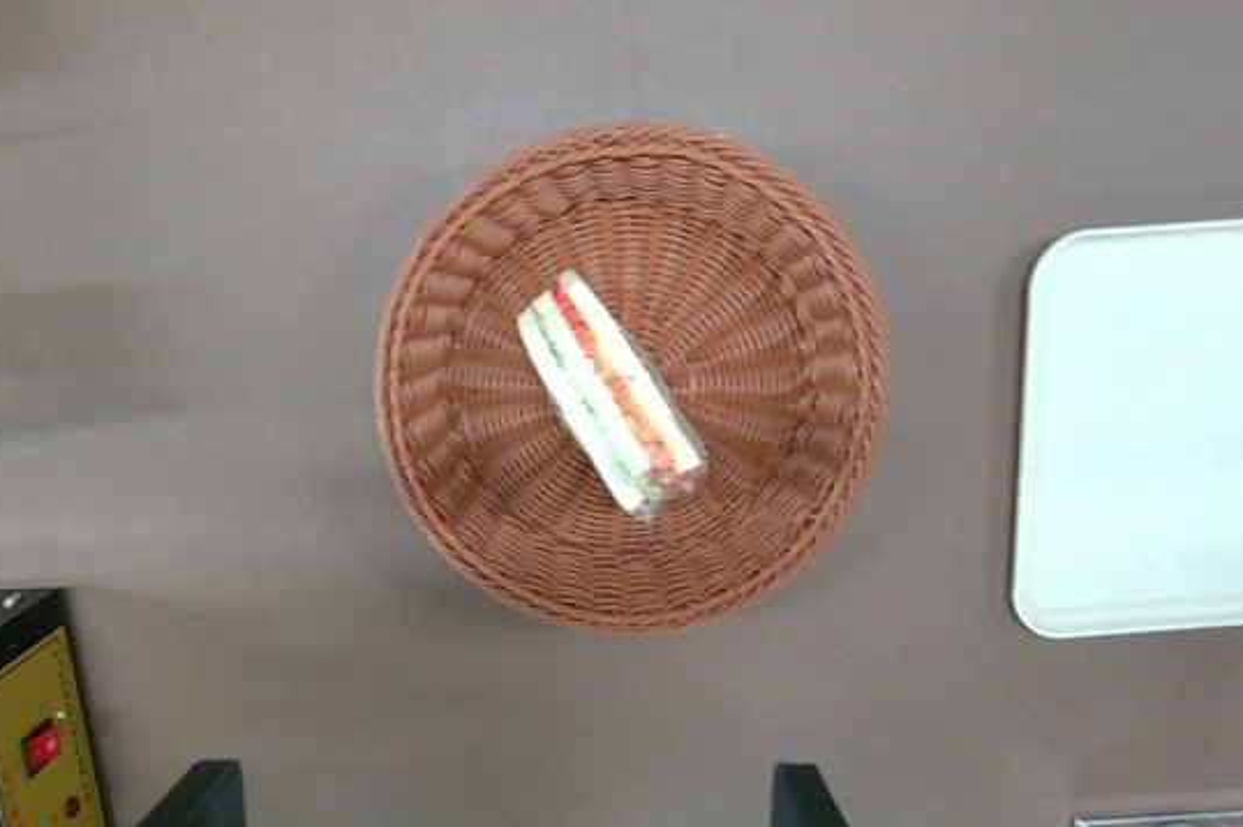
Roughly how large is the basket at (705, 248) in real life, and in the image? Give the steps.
Physical size ≈ 28.9 cm
Opposite edges: (377, 378), (886, 378)
Apparent size = 886 - 377 = 509 px
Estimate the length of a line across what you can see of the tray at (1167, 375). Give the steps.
Physical size ≈ 26.6 cm
Opposite edges: (1163, 227), (1163, 629)
Apparent size = 629 - 227 = 402 px
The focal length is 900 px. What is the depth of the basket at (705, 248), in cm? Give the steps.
Distance = focal length * physical size / apparent size = 900 * 28.9 / 509 = 51.1 cm
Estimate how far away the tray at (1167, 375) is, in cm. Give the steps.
Distance = focal length * physical size / apparent size = 900 * 26.6 / 402 = 59.6 cm
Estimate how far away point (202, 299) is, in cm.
55.2
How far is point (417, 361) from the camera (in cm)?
52.3
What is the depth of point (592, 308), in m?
0.506
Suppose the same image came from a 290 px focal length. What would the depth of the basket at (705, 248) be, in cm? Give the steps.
Distance = focal length * physical size / apparent size = 290 * 28.9 / 509 = 16.5 cm
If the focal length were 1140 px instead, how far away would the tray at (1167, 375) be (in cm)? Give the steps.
Distance = focal length * physical size / apparent size = 1140 * 26.6 / 402 = 75.4 cm
